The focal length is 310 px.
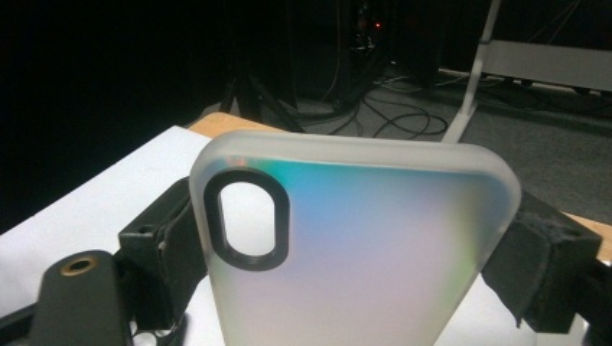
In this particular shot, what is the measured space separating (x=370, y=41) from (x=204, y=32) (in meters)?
0.89

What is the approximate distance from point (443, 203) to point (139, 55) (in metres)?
1.32

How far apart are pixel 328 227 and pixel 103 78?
1232 mm

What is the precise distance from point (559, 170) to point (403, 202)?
1594 mm

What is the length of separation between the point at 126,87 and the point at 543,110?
1940 millimetres

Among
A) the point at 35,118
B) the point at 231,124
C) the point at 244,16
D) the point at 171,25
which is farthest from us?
the point at 244,16

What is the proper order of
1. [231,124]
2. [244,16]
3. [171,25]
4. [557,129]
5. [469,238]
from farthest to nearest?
[557,129]
[244,16]
[171,25]
[231,124]
[469,238]

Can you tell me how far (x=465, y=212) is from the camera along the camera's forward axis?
0.07m

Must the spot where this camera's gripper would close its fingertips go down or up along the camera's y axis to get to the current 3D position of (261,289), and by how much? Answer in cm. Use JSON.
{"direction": "down", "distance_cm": 2.3}

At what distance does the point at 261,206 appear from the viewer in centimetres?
40.5

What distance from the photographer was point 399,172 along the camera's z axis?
6.3cm

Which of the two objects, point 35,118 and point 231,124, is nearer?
point 231,124

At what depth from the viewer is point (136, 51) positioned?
3.691 ft

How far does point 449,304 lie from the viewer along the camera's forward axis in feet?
0.28

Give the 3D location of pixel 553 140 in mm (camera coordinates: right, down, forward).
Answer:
(1144, -151, 1429)

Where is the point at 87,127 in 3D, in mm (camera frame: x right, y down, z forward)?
(-729, -154, 1043)

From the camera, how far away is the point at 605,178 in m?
1.23

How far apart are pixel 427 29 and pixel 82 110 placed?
1.49 meters

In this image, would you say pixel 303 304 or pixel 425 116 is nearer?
pixel 303 304

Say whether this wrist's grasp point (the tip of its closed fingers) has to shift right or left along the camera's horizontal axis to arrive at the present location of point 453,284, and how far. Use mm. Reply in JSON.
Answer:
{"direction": "right", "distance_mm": 29}

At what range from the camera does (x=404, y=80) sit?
1.97 meters

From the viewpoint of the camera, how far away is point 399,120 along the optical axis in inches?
64.95

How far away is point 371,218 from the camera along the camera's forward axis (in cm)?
7.0

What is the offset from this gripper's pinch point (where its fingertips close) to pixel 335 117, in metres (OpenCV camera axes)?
(0.159, -0.314, 1.599)

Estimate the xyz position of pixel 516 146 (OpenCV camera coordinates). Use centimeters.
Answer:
(96.2, -12.3, 141.7)

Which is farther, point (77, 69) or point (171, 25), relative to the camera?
point (171, 25)

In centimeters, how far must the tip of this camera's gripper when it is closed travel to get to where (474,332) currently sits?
24.9
